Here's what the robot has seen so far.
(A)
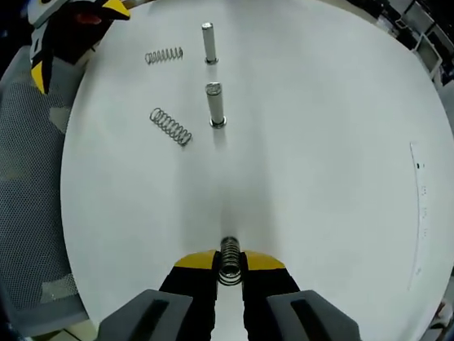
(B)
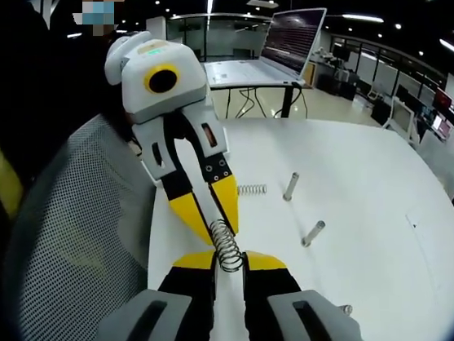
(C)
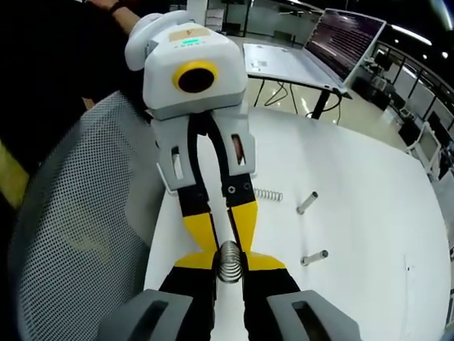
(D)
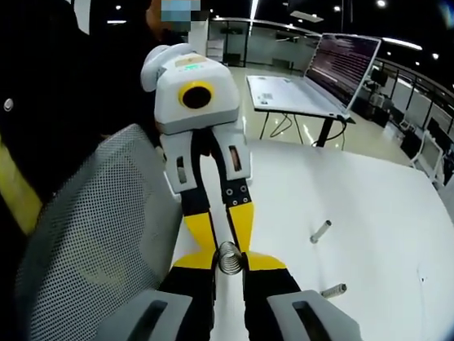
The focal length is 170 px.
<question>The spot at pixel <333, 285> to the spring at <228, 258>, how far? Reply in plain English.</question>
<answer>Measured point to point, the spot at pixel <333, 285> and the spring at <228, 258> are 23.6 cm apart.</answer>
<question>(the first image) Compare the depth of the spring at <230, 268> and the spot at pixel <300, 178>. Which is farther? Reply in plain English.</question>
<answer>Between the spring at <230, 268> and the spot at pixel <300, 178>, the object deeper in the scene is the spot at pixel <300, 178>.</answer>
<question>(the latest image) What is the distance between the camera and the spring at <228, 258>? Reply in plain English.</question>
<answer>The distance from the camera to the spring at <228, 258> is 10.6 cm.</answer>
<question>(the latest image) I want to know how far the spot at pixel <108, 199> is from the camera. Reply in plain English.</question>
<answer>Relative to the camera, the spot at pixel <108, 199> sits at a depth of 18.1 cm.</answer>
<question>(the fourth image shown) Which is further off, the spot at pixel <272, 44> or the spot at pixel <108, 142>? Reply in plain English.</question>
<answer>Of the spot at pixel <272, 44> and the spot at pixel <108, 142>, the more remote from the camera is the spot at pixel <272, 44>.</answer>
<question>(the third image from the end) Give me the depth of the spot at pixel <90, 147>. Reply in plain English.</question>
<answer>The distance from the camera to the spot at pixel <90, 147> is 19.6 cm.</answer>
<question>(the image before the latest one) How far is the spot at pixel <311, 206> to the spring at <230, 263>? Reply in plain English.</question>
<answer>The actual distance between the spot at pixel <311, 206> and the spring at <230, 263> is close to 24.5 cm.</answer>
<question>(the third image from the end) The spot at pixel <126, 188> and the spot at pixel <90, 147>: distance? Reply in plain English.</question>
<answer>Between the spot at pixel <126, 188> and the spot at pixel <90, 147>, the distance is 9.1 cm.</answer>
